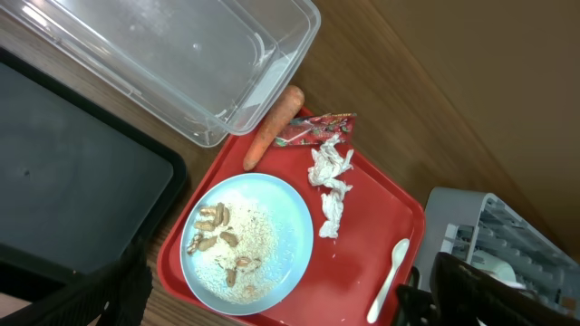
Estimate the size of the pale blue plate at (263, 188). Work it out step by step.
True span ≈ 18.3 cm
Opposite edges: (199, 299), (293, 189)
Span in pixels = sqrt((293 - 199)^2 + (299 - 189)^2) = 145 px
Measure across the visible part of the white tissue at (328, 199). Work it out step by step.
True span ≈ 15.3 cm
Opposite edges: (327, 236), (332, 138)
Span in pixels = sqrt((332 - 327)^2 + (236 - 138)^2) = 98 px
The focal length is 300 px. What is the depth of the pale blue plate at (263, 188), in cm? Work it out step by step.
Depth = focal length * true span / span in pixels = 300 * 18.3 / 145 = 37.9 cm
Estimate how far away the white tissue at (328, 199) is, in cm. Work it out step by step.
Depth = focal length * true span / span in pixels = 300 * 15.3 / 98 = 46.8 cm
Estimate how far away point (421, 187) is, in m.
0.58
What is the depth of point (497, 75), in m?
0.52
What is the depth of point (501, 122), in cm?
61.1
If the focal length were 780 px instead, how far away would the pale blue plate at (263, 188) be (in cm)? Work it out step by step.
Depth = focal length * true span / span in pixels = 780 * 18.3 / 145 = 98.4 cm
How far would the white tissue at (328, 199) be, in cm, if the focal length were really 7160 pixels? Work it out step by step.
Depth = focal length * true span / span in pixels = 7160 * 15.3 / 98 = 1117.8 cm
